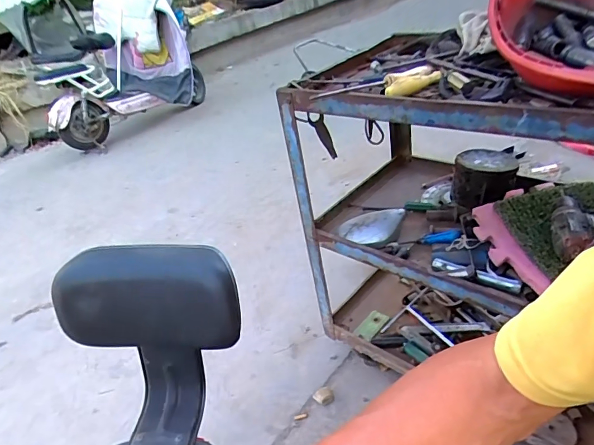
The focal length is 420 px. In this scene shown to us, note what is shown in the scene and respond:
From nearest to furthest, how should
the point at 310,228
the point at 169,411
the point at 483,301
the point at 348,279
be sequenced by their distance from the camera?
the point at 169,411 < the point at 483,301 < the point at 310,228 < the point at 348,279

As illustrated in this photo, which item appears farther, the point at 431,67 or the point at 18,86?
the point at 18,86

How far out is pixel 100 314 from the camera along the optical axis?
38.8 centimetres

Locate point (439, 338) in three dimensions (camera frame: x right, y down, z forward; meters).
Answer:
(0.330, 0.271, 0.976)

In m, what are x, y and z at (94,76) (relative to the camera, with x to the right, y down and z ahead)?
(-1.064, -0.769, 2.200)

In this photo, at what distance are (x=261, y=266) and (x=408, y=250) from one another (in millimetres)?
777

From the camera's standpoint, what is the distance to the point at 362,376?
1044 mm

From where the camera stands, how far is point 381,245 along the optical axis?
0.86m

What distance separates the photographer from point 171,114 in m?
2.68

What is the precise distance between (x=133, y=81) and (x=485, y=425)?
2.54 m

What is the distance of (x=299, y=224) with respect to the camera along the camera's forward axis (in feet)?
5.68

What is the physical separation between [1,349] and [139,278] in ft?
4.12

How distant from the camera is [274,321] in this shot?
49.37 inches

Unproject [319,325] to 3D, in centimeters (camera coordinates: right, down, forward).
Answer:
(6.5, 29.5, 119.7)

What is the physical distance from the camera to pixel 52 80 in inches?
80.44

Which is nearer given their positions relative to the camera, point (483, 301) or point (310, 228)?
point (483, 301)

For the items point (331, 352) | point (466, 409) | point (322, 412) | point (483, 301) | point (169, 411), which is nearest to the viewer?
point (466, 409)

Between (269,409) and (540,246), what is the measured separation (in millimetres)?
709

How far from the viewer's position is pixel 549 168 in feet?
5.40

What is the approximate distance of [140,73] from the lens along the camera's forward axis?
240.8cm

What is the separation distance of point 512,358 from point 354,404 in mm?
747

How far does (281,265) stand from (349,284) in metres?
0.26

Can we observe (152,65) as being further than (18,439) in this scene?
Yes
